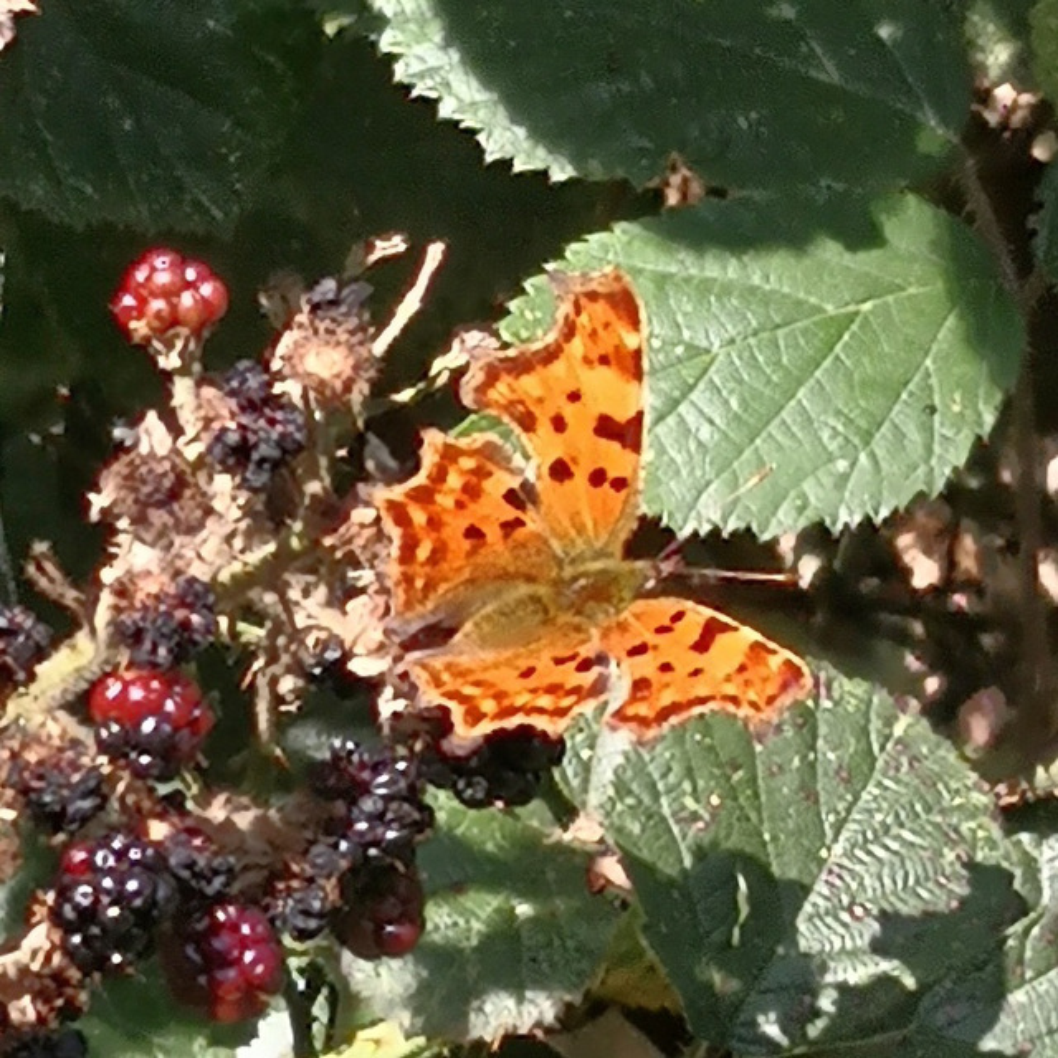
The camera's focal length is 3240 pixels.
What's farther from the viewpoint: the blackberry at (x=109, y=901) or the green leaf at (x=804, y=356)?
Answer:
The green leaf.
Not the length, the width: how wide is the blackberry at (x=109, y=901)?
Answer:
1.2 cm.
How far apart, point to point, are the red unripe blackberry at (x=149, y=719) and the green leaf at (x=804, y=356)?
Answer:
9.9 cm.
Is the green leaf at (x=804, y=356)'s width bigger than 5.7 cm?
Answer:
No.
